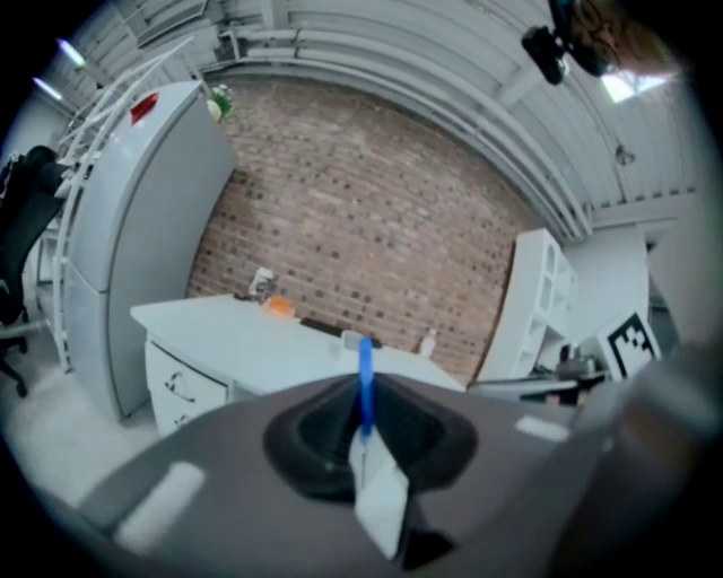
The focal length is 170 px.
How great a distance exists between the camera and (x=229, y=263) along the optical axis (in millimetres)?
812

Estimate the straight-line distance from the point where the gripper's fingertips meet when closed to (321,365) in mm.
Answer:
463

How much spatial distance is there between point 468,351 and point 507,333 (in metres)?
0.325

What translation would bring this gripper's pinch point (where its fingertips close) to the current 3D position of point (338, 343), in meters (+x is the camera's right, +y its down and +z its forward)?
(-0.115, 0.191, 0.628)

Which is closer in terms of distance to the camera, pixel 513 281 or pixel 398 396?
pixel 398 396

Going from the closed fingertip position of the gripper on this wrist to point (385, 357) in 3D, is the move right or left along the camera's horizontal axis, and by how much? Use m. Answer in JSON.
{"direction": "right", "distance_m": 0.105}

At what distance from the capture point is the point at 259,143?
2.593 ft

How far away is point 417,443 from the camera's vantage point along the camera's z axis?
6.0 cm

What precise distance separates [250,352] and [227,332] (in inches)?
4.81

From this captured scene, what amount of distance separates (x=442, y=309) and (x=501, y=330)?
0.555 meters

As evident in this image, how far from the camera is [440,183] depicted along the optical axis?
1.022 m

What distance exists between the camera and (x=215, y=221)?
2.551ft

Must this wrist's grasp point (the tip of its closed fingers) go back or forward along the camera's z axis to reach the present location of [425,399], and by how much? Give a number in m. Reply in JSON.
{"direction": "back", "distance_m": 0.046}

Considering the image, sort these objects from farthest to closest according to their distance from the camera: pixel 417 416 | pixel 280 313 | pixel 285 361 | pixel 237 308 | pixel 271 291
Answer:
pixel 271 291 > pixel 280 313 > pixel 237 308 > pixel 285 361 > pixel 417 416

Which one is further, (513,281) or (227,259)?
(513,281)

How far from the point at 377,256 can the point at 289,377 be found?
758 mm

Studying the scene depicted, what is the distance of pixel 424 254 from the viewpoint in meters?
1.017

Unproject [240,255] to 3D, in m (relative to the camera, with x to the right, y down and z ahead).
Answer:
(-0.681, -0.188, 0.822)

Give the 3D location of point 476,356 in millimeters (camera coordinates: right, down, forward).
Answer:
(900, 531, 1151)

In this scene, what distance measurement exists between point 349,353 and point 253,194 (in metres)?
1.001

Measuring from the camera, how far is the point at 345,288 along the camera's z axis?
93.7cm

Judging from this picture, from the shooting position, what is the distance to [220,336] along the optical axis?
0.407 m

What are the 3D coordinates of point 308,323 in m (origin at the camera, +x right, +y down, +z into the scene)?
(-0.262, 0.168, 0.806)

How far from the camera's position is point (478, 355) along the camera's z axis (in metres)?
1.156

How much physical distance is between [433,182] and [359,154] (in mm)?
527

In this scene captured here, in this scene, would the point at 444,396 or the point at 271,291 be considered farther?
the point at 271,291

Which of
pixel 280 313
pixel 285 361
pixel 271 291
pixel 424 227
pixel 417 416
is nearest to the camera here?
pixel 417 416
